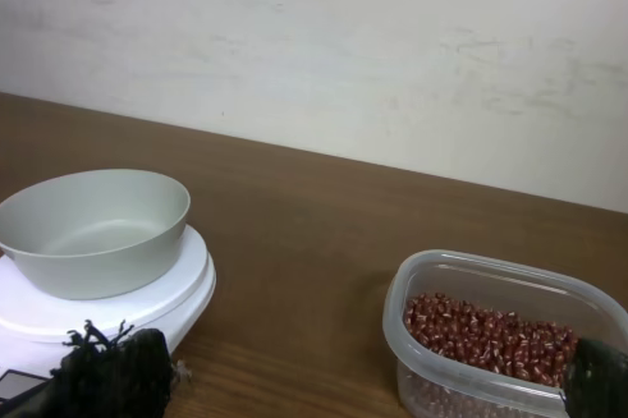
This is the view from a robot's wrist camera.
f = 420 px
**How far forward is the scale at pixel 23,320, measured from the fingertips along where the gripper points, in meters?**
0.133 meters.

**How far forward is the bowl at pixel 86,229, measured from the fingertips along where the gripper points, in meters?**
0.220 meters.

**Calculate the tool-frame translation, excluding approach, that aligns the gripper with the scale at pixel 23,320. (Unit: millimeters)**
Left by 223 millimeters / down by 105 millimeters.

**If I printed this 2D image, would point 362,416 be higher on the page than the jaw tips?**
No.

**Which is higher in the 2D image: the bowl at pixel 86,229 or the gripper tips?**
The bowl at pixel 86,229.

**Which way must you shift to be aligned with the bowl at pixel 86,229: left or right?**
Left.

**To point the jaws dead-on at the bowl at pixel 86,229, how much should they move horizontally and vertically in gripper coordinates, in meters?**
Left by 0.234 meters / down by 0.087 meters.

